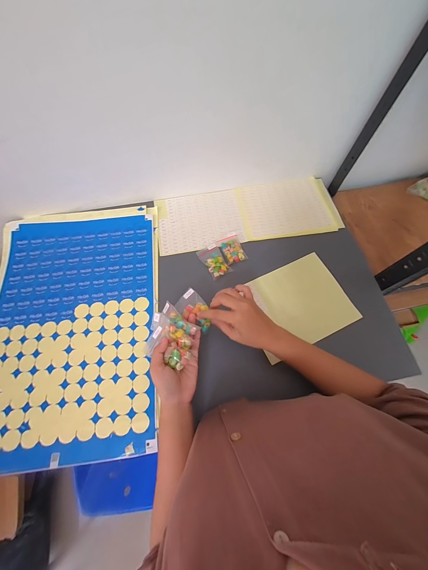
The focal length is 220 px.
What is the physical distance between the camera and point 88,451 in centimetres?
36.4

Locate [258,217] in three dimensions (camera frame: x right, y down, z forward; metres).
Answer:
(0.110, -0.167, 0.553)

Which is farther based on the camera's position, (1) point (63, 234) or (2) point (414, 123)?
(2) point (414, 123)

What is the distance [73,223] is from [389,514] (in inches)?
26.64

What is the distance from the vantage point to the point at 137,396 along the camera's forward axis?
0.395 m

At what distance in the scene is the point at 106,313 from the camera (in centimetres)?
45.5

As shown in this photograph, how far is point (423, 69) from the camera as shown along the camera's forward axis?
0.578 meters

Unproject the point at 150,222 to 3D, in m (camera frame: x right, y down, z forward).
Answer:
(-0.152, -0.151, 0.541)

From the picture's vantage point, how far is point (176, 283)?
50.7 centimetres

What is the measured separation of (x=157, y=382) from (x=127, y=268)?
10.58 inches

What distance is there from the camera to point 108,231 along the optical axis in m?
0.535

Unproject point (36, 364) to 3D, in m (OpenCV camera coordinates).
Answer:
(-0.331, 0.148, 0.419)

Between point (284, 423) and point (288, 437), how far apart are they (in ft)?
0.064

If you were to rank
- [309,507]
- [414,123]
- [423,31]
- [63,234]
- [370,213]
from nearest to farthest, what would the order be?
[309,507] → [423,31] → [63,234] → [370,213] → [414,123]

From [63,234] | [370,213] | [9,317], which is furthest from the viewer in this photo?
[370,213]

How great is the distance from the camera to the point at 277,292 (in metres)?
0.471

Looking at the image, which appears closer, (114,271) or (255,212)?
(114,271)

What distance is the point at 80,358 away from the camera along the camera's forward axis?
16.56 inches

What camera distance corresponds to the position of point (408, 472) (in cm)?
16.7

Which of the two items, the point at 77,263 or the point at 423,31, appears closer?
the point at 423,31

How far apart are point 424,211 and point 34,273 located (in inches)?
38.50

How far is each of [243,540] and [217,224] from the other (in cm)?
50.6

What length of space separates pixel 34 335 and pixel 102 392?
7.21 inches
